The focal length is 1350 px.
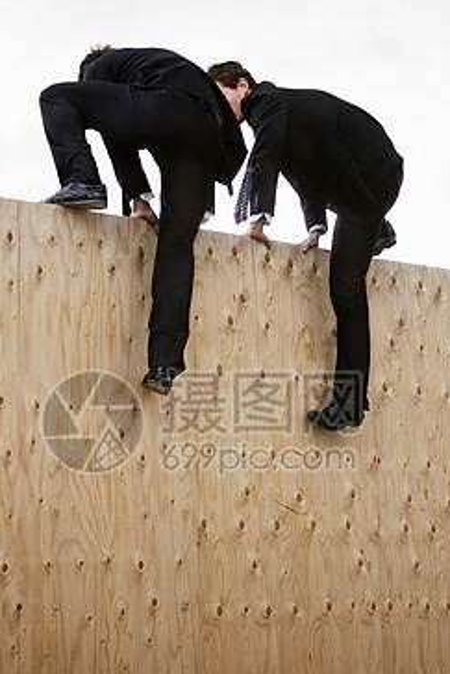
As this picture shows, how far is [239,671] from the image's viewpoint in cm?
658

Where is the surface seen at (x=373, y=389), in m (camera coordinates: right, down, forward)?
(0.82, 0.29, 7.51)

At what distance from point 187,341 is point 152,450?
1.99ft

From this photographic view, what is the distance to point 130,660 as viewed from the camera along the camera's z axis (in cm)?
619

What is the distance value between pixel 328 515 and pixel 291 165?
191 cm

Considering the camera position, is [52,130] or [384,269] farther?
[384,269]

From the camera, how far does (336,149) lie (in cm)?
731

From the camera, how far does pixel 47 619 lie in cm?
597

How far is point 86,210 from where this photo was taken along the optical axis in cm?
646

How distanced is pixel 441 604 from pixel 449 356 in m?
1.45

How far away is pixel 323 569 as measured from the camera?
23.1ft

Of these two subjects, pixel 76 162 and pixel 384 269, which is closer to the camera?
pixel 76 162

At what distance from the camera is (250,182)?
7.03 meters

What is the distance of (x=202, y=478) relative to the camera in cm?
664

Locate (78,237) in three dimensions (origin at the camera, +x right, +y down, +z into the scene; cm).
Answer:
(-69, -47, 642)

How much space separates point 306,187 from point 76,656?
2871 mm

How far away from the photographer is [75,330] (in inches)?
248

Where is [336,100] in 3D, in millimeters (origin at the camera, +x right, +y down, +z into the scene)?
(601, -1275, 7400)

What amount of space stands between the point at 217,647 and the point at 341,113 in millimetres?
2939

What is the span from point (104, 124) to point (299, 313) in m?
1.49

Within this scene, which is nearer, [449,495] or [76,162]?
[76,162]
